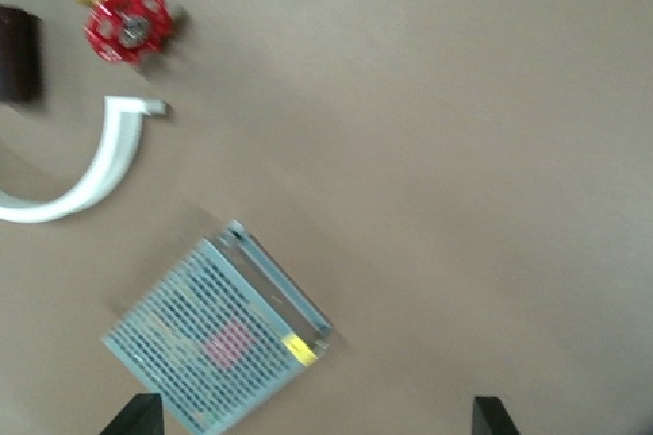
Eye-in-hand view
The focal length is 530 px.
If this photo is mirrored horizontally, which side of the dark brown cylindrical electrolytic capacitor will the valve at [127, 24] be on, left or right?
[a] right
[b] left
Answer:
[b]
Which would survive longer if the image were gradually cropped from the right: the valve or the dark brown cylindrical electrolytic capacitor?
[a] the valve
[b] the dark brown cylindrical electrolytic capacitor
Answer:
[b]
